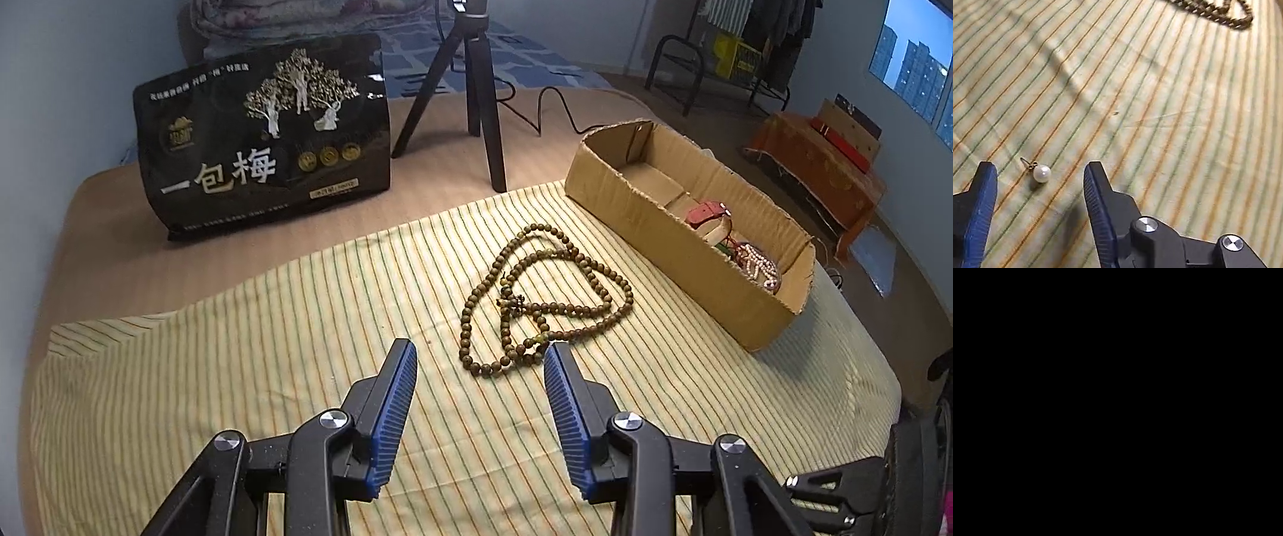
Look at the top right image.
Could you estimate how far the small white pearl earring @ (1040,172) is from the camera? Give it in inches. Round it. Leave out the unit. Answer: 5
what depth is the point at (989,33) at
Give it in inches. Round it. Leave out the unit. Answer: 7
What distance is the point at (996,63) from the camera at? Give it in inches. Round it. Leave out the unit. Answer: 6
Give the depth of the point at (1239,223) relative to the camera. Give it in inches. Round it. Leave out the unit. Answer: 6
Quick one: depth of the point at (1218,164)? Give it in inches. Round it. Leave out the unit. Answer: 6
How far does the small white pearl earring @ (1040,172) sit from the point at (1239,223)? Give it in inches. Round it. Leave out the unit. Answer: 4
Estimate the real-world distance between the point at (1263,64) and the point at (1218,164). Give it in inches. Round it. Leave out the unit. Answer: 4
